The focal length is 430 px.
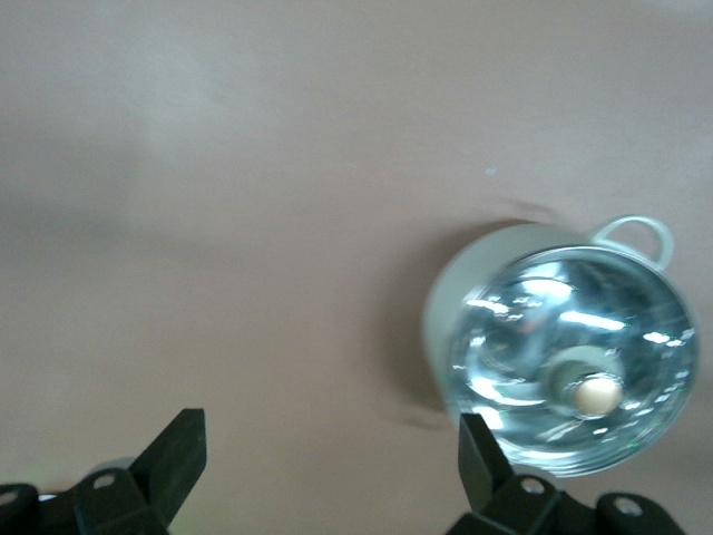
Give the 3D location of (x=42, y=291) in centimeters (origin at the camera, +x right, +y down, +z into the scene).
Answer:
(-40.8, 2.5, 55.0)

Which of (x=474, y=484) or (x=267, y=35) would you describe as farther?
(x=267, y=35)

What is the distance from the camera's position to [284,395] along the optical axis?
0.58m

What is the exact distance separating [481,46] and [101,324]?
57.5 centimetres

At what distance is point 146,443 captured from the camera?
1.969 feet

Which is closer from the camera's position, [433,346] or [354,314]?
[433,346]

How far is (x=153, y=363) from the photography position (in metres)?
0.57

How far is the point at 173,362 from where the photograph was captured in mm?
570

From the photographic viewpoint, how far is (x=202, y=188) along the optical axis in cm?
51.4

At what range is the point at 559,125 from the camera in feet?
1.61

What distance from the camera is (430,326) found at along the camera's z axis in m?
0.49

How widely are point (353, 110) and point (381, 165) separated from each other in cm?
6.9

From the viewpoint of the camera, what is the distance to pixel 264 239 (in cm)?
52.8

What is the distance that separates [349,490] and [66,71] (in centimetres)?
63.9

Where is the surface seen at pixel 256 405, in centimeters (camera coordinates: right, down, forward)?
(-14.0, 18.0, 58.3)

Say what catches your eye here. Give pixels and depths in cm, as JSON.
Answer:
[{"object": "pot", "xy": [480, 302], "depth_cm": 40.2}]

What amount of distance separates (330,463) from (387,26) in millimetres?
557

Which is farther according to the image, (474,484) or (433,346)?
(433,346)
